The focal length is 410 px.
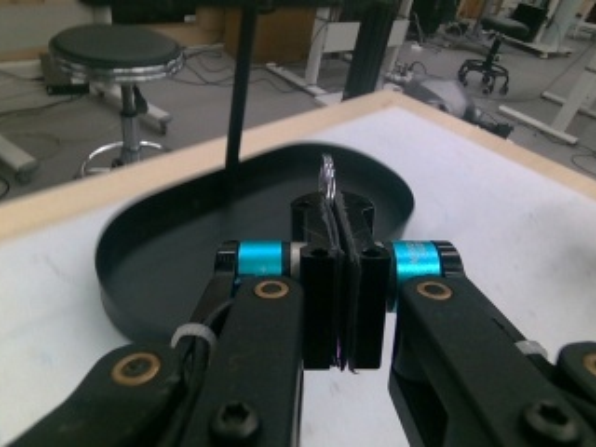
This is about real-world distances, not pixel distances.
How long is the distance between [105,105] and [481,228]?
73.25 inches

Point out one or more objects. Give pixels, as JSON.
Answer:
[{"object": "small silver metal ring", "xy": [328, 176]}]

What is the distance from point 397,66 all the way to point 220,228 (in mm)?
2912

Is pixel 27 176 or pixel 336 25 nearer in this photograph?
pixel 27 176

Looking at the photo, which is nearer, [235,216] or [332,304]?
[332,304]

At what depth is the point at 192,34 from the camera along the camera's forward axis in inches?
101.30

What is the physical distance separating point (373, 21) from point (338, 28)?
0.947m

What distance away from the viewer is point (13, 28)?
139.2 centimetres

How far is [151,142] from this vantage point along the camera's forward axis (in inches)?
64.41

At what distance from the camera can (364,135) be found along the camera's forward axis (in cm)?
54.6

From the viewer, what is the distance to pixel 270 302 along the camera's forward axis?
69mm

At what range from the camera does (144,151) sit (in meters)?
1.522

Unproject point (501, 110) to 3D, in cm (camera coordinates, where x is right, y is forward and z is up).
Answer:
(130.1, 258.7, 72.0)

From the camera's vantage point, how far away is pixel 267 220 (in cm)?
37.3

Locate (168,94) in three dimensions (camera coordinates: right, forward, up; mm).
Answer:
(-657, 2037, 657)

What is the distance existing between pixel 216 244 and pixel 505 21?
2916 mm

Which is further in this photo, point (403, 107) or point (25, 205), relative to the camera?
point (403, 107)

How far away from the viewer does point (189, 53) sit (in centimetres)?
253.1
